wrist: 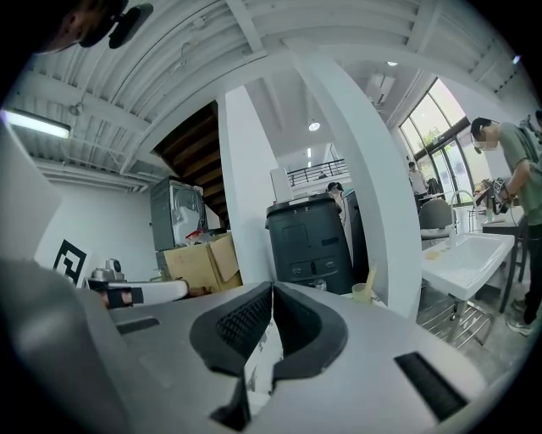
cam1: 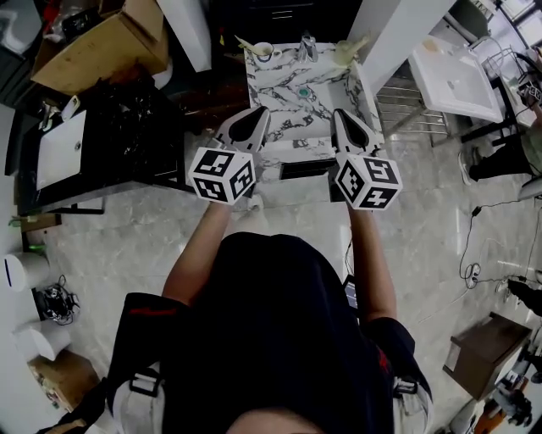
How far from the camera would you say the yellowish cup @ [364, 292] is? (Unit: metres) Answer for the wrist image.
0.40 m
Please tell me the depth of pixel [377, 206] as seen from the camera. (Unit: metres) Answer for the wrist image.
0.46 m
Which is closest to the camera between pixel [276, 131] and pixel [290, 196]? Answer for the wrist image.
pixel [290, 196]
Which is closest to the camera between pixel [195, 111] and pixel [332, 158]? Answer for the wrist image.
pixel [195, 111]
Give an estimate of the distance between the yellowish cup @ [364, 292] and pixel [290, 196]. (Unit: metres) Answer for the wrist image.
1.83 m
